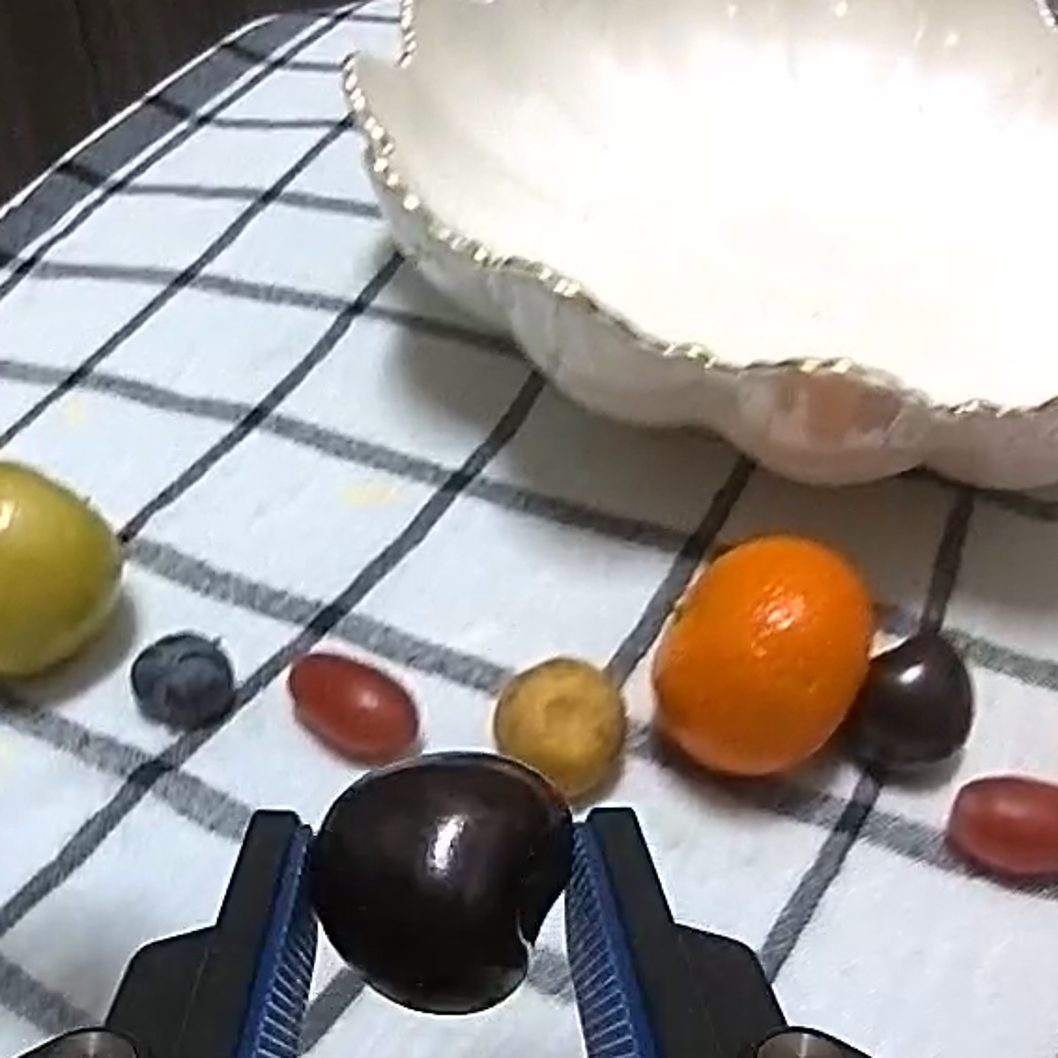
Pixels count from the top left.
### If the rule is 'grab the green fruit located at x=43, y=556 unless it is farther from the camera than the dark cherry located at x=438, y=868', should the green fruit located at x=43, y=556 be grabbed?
No

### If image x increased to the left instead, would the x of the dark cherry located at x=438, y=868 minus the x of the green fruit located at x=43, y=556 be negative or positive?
Negative

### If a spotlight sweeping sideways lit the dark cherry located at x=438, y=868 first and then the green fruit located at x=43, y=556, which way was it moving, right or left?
Left

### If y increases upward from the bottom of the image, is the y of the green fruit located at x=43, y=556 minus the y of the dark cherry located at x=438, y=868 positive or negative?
Positive

